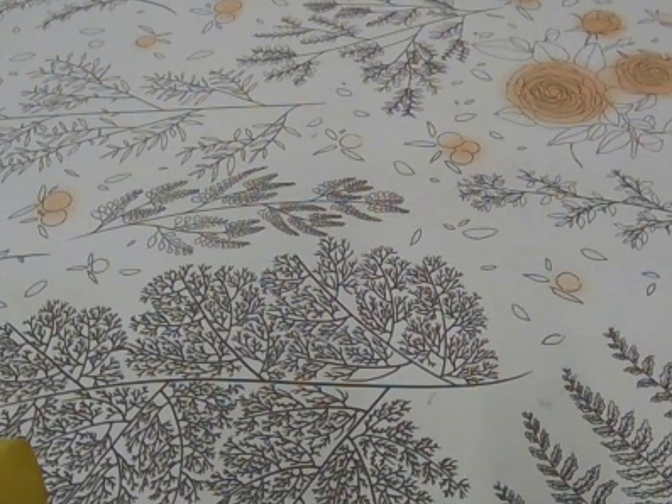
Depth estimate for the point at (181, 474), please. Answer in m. 0.174
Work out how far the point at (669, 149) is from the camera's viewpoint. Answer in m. 0.235
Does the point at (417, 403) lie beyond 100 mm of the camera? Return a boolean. True
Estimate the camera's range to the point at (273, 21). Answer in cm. 30.0
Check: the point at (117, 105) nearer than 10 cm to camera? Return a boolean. False
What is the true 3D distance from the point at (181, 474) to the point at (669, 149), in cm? 19.7
